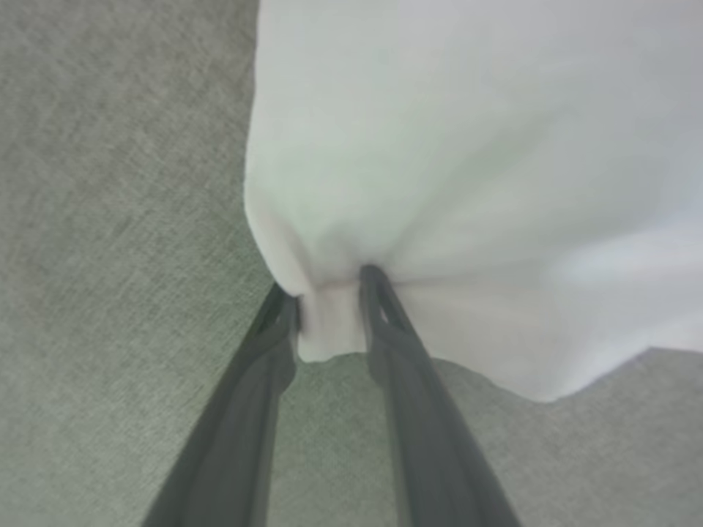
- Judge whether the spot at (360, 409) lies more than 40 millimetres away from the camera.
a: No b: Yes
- b
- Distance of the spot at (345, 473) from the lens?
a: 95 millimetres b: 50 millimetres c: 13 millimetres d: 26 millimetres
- a
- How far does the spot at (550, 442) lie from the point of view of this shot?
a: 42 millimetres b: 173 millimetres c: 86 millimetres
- c
